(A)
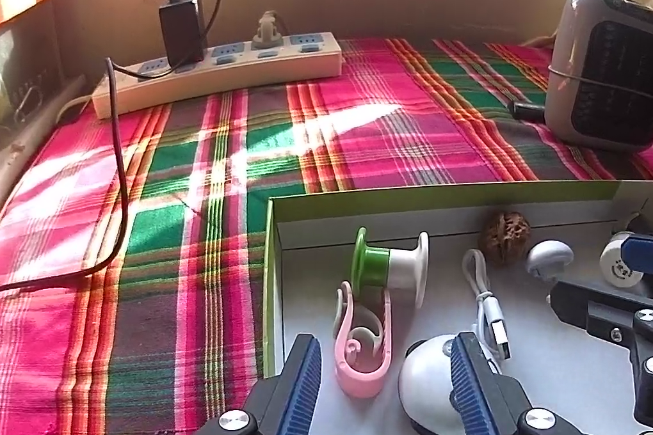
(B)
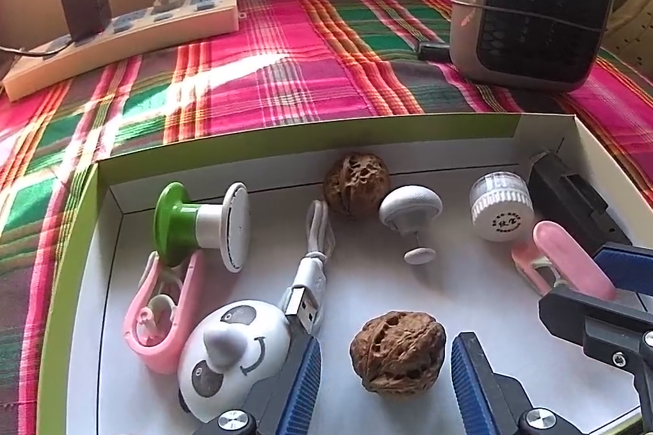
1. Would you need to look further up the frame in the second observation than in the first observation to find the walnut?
no
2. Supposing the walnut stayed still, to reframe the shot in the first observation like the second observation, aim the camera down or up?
up
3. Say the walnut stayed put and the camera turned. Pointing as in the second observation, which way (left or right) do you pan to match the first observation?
left
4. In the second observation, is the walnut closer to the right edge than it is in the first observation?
no
